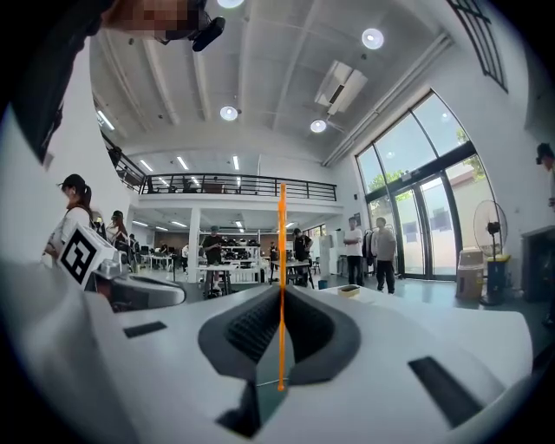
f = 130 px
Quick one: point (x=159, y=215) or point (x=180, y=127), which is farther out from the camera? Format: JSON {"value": "point (x=159, y=215)"}
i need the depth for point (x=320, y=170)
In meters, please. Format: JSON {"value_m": 5.82}
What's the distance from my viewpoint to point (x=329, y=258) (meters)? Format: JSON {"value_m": 5.39}
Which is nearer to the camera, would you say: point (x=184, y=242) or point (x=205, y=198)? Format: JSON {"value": "point (x=205, y=198)"}
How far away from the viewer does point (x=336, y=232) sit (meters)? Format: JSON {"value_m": 5.03}
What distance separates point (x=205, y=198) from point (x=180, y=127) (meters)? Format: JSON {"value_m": 4.14}
